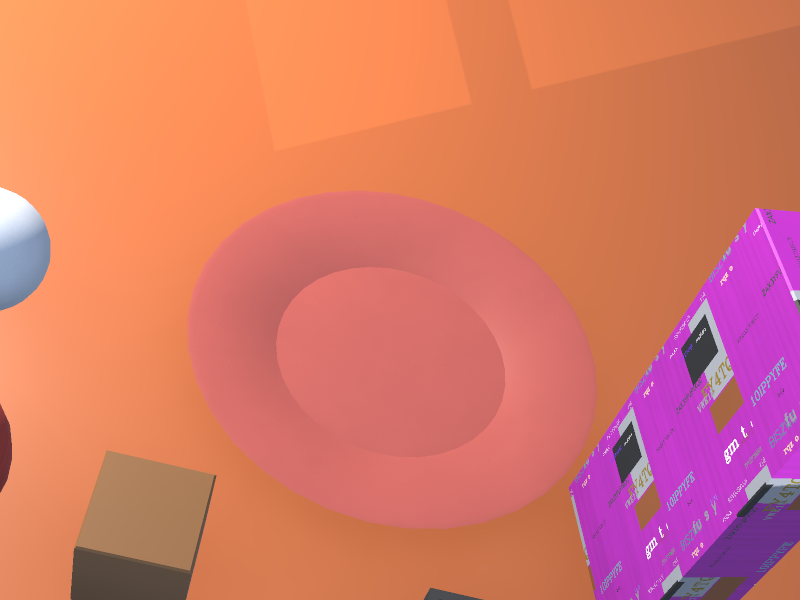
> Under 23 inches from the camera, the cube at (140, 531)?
Yep
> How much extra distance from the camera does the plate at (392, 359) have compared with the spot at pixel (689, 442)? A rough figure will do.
5 inches
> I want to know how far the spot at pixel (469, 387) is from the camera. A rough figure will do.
23 inches
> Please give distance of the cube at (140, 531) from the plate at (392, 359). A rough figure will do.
7 inches
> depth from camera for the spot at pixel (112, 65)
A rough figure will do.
27 inches
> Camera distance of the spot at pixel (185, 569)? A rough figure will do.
17 inches
